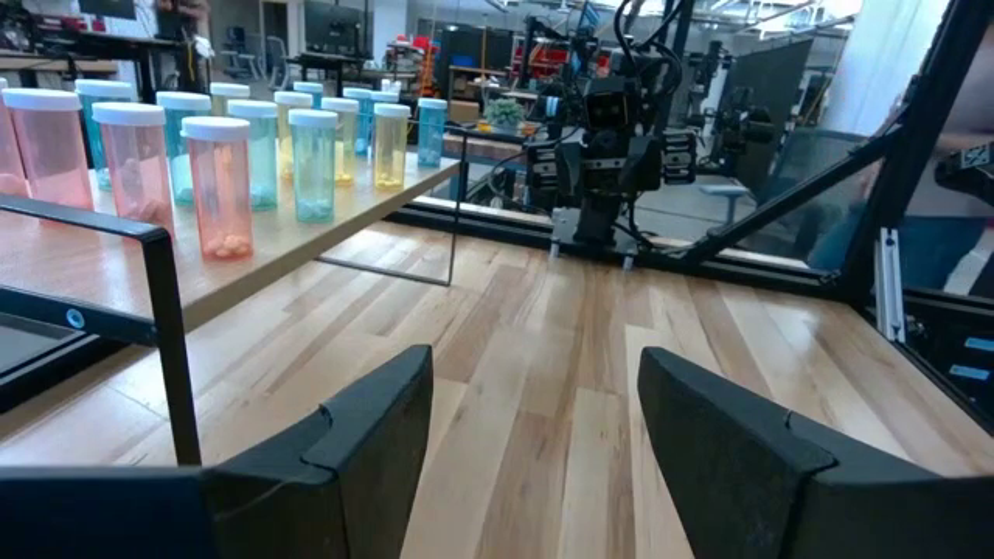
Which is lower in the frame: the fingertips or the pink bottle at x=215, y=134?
The fingertips are lower in the frame.
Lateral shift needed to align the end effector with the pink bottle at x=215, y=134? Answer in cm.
Looks like 12.7 centimeters left.
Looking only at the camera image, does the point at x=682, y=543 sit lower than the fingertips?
Yes.
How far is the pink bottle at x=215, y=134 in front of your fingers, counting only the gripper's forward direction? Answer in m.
Around 0.116 meters forward.
